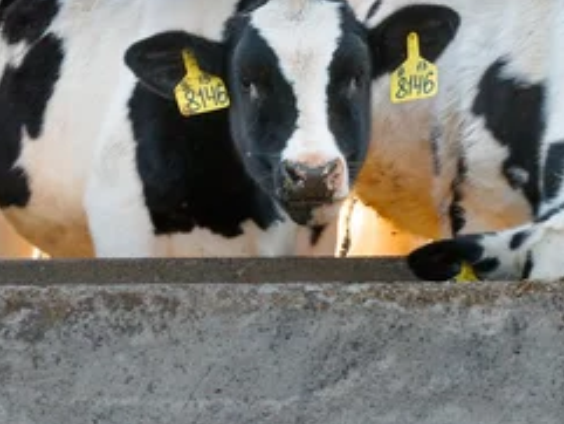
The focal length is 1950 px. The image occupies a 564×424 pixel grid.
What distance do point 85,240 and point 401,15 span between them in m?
1.60

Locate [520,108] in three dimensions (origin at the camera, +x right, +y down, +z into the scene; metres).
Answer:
(0.66, -0.28, 5.33)

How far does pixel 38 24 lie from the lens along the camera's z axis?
21.8 feet

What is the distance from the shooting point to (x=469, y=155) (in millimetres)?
5581

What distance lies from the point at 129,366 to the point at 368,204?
8.48 ft

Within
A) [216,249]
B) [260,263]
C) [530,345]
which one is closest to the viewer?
[530,345]

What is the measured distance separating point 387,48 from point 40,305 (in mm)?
1697

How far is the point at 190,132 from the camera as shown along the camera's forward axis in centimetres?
560

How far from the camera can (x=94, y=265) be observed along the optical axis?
469 cm

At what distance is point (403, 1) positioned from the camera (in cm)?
616

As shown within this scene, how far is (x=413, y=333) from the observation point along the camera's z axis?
3884mm

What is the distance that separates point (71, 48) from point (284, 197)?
1.74 m

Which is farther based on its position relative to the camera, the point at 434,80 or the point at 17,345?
the point at 434,80

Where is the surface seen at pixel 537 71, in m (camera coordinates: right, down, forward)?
(0.70, -0.39, 5.33)

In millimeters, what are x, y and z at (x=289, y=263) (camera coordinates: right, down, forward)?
(17, 121, 4603)

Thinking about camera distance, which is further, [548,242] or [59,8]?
[59,8]

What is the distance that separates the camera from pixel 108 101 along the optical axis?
238 inches

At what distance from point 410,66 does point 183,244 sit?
35.3 inches

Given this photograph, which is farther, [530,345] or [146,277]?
[146,277]

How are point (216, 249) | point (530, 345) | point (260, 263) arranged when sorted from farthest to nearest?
point (216, 249) > point (260, 263) > point (530, 345)

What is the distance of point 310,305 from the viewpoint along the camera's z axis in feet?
12.8

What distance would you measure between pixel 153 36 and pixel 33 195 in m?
1.32

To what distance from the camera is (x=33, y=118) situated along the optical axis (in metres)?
6.45
